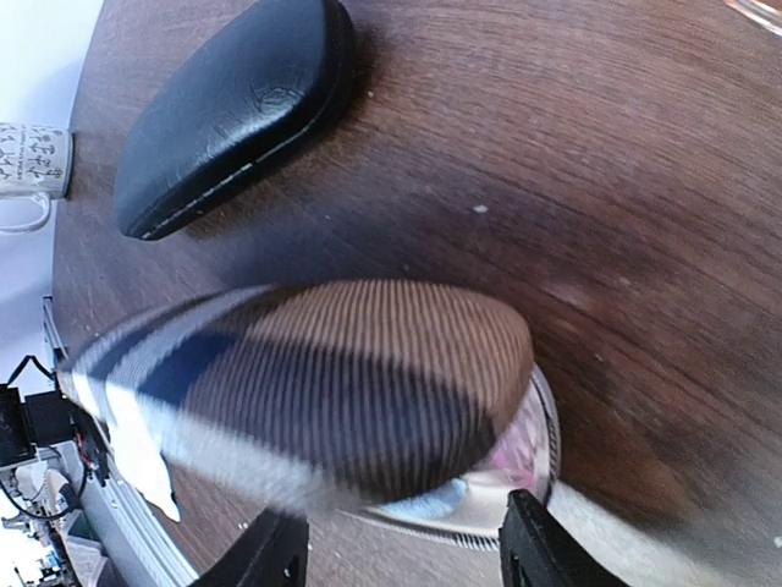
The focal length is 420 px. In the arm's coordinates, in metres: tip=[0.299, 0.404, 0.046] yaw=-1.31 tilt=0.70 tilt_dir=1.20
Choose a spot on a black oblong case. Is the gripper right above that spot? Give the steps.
Black oblong case: pixel (262, 91)
Where the gripper would land: (461, 466)
Error right in the image ≈ -0.044 m
Error up in the image ≈ 0.115 m
Image right, in the arm's axes = (cos(yaw), sin(yaw)) = (cos(-1.31), sin(-1.31)) = (0.258, -0.966)
Image up, in the arm's axes = (-sin(yaw), cos(yaw)) = (0.966, 0.258)
Move = error right × image right + error up × image up = -0.044 × (0.258, -0.966) + 0.115 × (0.966, 0.258) = (0.100, 0.072) m
New position = tip + move = (0.299, 0.404) + (0.100, 0.072) = (0.399, 0.476) m
Distance to move = √(0.100² + 0.072²) = 0.123 m
Lined up (within 0.02 m)? 0.123 ≥ 0.02, so no
